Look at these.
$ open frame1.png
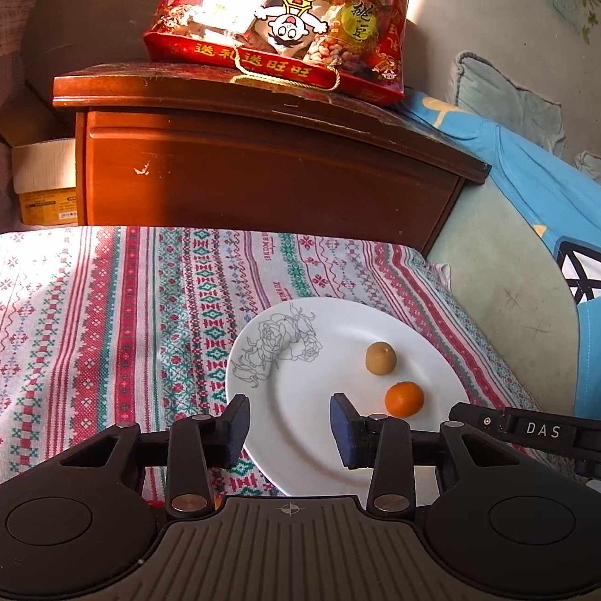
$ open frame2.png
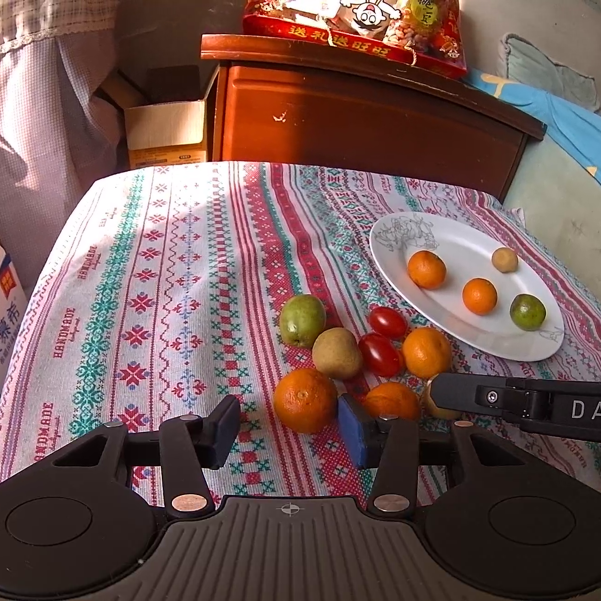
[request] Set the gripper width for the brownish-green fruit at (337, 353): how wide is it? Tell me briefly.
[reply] Somewhere near 2.6 centimetres.
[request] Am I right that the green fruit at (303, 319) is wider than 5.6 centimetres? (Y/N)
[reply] N.
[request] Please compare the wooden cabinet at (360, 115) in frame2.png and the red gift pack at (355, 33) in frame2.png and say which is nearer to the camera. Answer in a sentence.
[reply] The wooden cabinet is nearer.
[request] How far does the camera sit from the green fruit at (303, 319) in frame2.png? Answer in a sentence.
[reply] The camera is 19.5 centimetres from the green fruit at (303, 319) in frame2.png.
